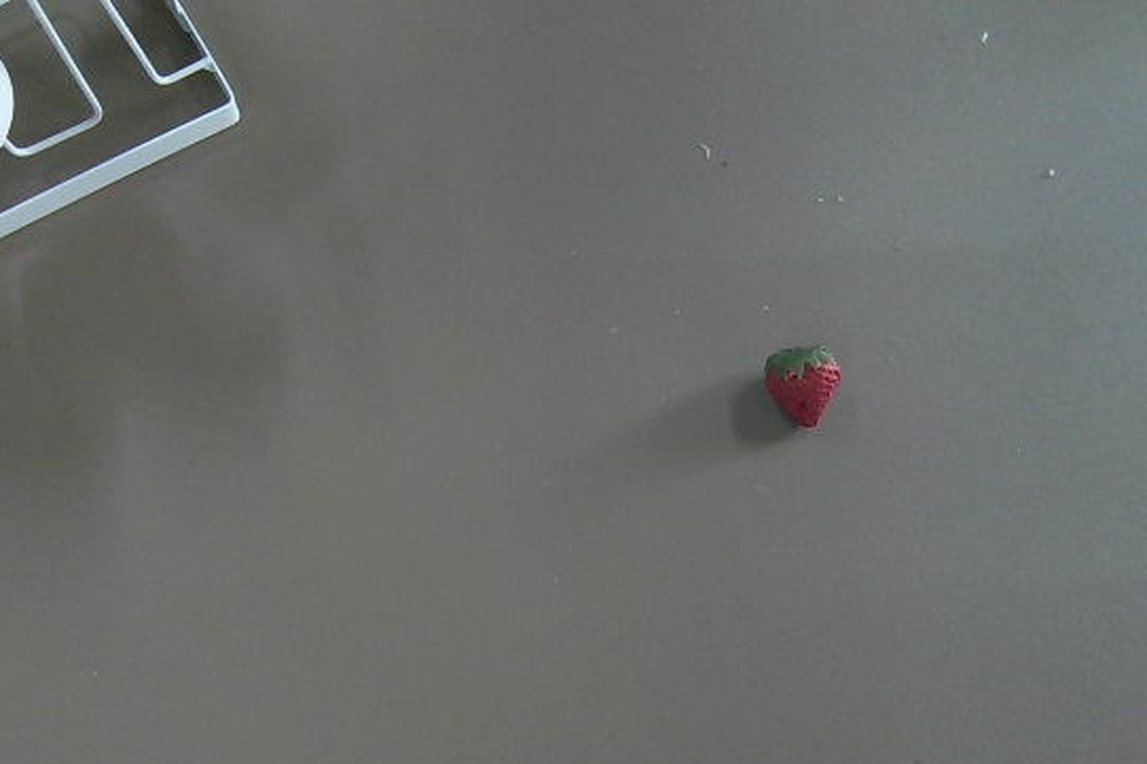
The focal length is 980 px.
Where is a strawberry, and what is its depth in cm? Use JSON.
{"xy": [803, 373], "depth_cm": 43.2}
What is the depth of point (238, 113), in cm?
46.7
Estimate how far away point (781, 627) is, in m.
0.437
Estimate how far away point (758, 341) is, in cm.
46.3
